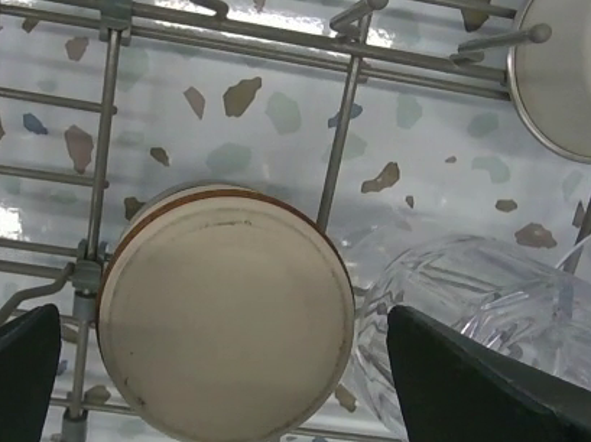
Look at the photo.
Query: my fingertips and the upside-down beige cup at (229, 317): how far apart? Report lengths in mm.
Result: 11 millimetres.
